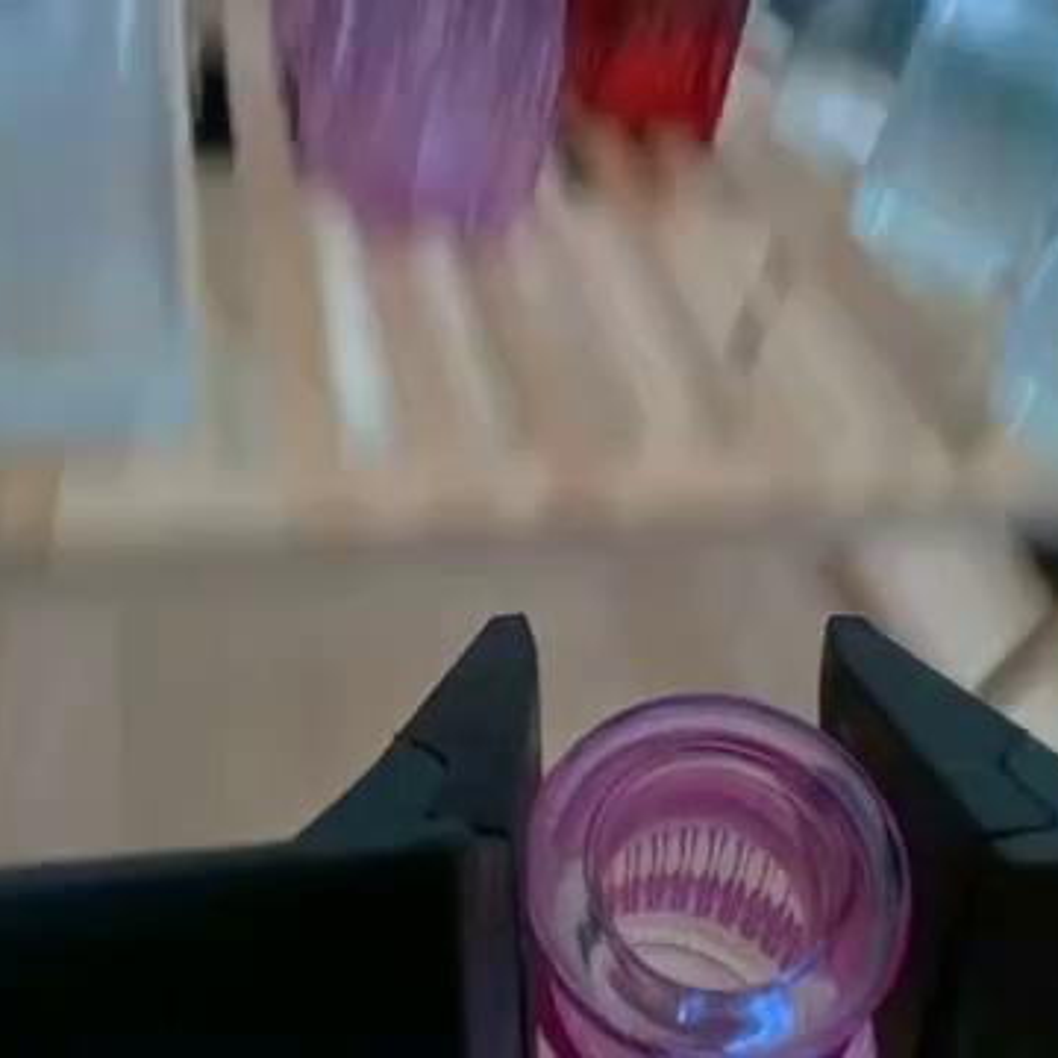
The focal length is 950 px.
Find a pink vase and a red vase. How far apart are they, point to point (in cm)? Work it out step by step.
Pink vase: at (421, 77), depth ~ 24.1 cm
Red vase: at (650, 45), depth ~ 31.0 cm
Offset in the image plane ~ 7.7 cm
Depth offset = 31.0 - 24.1 = 6.9 cm
Straight-line distance = sqrt(offset in the image plane**2 + depth offset**2) = sqrt(7.7**2 + 6.9**2) = 10.3 cm
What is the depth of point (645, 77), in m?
0.316
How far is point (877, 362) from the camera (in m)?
0.283
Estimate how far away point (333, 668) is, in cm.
35.3
